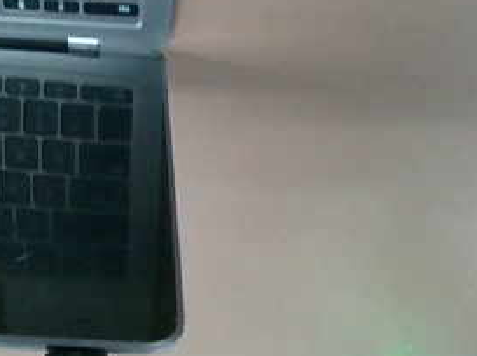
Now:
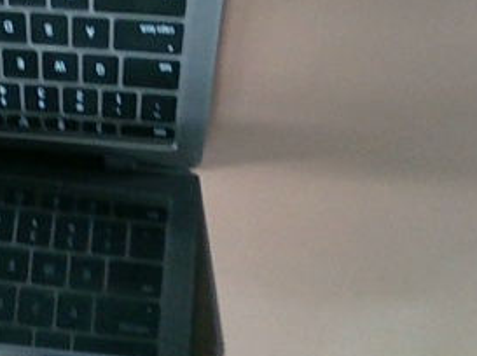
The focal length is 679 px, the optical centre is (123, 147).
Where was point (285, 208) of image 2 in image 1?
[252, 90]
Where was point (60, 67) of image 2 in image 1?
out of view
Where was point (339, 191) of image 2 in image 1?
[306, 69]
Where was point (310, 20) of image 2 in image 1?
out of view
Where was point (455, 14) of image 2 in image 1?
out of view
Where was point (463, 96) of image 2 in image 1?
out of view
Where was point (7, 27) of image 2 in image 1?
out of view
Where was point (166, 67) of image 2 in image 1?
out of view
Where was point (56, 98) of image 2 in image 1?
out of view
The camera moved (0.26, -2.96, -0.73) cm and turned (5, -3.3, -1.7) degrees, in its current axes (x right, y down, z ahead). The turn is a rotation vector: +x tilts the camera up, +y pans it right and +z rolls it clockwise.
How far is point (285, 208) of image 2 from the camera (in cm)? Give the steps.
Match in image 1: (252, 90)
Lens distortion: small
Corrected for the turn = (252, 90) rotated by (-5, 3.3, 1.7) degrees = (293, 154)
Shift in y = 154 - 208 = -54 px
Pixels from centre = 154 - 147 = 7 px
Depth = (focal length * move down - pixels from centre * move ahead) / shift = (679 * (-2.96) - 7 * (-0.73)) / (-54) = (-2009.84 - (-5.11)) / (-54) = -2004.73 / (-54) = 37.1 cm
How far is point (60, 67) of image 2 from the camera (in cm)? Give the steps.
Match in image 1: out of view, so can't triangulate
Depth by eye ~ 31.7 cm
